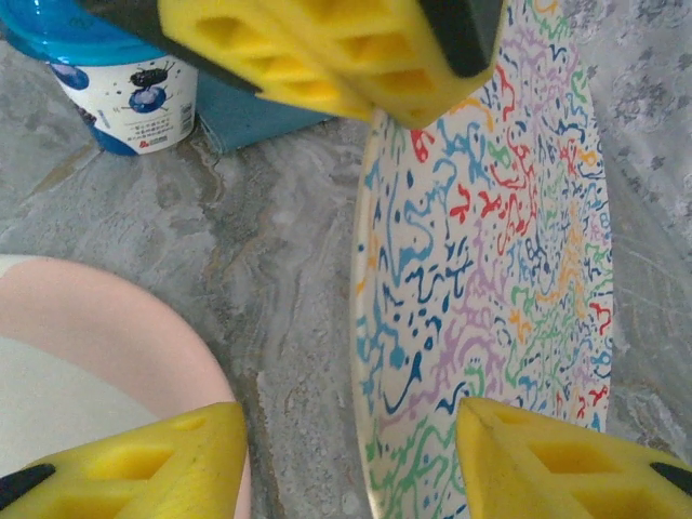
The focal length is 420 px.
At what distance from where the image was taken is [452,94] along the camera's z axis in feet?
0.246

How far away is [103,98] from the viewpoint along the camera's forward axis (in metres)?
0.224

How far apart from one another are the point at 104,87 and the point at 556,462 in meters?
0.249

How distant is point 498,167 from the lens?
0.450ft

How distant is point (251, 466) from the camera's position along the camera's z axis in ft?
0.727

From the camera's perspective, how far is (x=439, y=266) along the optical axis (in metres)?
0.109

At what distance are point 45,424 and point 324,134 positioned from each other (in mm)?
253

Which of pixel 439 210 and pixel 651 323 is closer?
pixel 439 210

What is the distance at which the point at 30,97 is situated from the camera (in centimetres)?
27.9

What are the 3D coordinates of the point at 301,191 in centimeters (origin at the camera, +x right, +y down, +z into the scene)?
(-3.3, -4.8, 30.1)

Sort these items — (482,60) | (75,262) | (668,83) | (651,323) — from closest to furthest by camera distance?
(482,60) → (75,262) → (651,323) → (668,83)

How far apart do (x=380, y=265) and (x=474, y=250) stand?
4.5 centimetres

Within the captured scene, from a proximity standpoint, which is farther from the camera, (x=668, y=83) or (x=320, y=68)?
(x=668, y=83)

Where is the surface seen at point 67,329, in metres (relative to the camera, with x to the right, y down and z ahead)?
(-0.150, 0.037, 0.224)

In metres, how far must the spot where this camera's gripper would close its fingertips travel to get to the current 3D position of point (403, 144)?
0.064

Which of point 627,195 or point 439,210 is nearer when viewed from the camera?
point 439,210

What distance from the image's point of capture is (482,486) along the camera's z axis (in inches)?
3.11

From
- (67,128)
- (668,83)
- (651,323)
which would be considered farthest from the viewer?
(668,83)

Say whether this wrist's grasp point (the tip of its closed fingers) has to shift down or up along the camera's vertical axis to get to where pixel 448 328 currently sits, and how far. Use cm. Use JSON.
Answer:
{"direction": "up", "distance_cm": 1.7}

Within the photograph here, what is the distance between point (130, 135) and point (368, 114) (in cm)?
22.1

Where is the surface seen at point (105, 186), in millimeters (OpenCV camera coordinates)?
(-154, -47, 267)

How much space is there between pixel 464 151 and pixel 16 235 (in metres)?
0.255

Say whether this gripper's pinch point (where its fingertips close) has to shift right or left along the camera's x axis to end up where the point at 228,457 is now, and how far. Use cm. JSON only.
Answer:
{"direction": "left", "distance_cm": 2.4}

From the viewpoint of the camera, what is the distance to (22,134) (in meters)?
0.267

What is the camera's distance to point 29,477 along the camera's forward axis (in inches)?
2.41

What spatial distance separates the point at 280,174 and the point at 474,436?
0.822 ft

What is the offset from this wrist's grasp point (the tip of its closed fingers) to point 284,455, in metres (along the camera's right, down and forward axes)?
(-0.035, 0.071, 0.134)
